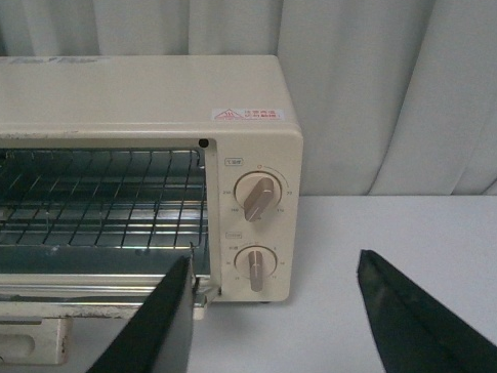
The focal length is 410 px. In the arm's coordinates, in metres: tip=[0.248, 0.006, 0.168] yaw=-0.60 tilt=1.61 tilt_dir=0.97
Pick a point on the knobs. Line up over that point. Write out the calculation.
Knobs: pixel (255, 197)
Spot straight below the gripper: below the image
Gap right in the image ≈ 0.014 m
Gap up in the image ≈ 0.184 m
Image right, in the arm's axes = (cos(yaw), sin(yaw)) = (cos(-0.60), sin(-0.60)) = (0.825, -0.565)
Image up, in the arm's axes = (-sin(yaw), cos(yaw)) = (0.565, 0.825)
Move = gap right × image right + gap up × image up = 0.014 × (0.825, -0.565) + 0.184 × (0.565, 0.825) = (0.116, 0.144) m
New position = tip + move = (0.248, 0.006) + (0.116, 0.144) = (0.364, 0.150) m
Distance to move = √(0.116² + 0.144²) = 0.185 m
Lined up to begin with (within 0.02 m)? 0.185 ≥ 0.02, so no
